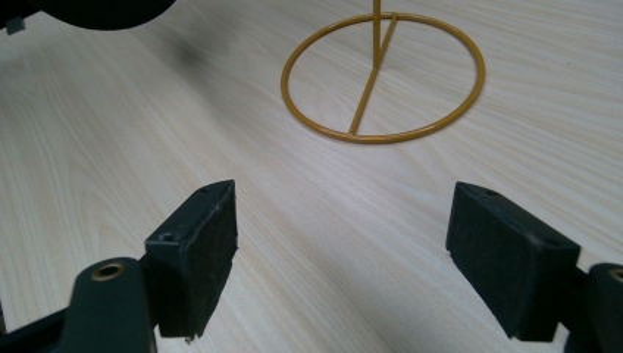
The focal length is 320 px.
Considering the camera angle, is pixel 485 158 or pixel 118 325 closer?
pixel 118 325

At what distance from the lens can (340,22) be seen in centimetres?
30.2

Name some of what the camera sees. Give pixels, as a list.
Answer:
- round base ring (382, 77)

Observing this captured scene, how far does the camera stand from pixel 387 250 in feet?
0.571

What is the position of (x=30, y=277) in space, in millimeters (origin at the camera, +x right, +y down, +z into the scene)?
(-180, 65, 203)

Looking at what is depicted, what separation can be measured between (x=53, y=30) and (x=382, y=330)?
534mm

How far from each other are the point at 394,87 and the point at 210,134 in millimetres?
147

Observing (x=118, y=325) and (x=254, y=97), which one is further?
(x=254, y=97)

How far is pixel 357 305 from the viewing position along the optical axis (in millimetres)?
161

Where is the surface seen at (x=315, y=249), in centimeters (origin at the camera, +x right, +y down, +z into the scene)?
(0.2, 4.1, 18.2)

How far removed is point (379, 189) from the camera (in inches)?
7.74

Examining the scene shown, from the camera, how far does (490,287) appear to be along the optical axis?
0.266 feet

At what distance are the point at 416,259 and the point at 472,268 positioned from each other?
8.2 cm

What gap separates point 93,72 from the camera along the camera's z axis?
1.114ft

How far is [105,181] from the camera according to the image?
242 mm

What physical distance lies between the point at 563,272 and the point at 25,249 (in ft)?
0.957

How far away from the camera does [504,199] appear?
8.6cm

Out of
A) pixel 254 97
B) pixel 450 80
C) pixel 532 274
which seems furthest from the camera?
pixel 254 97
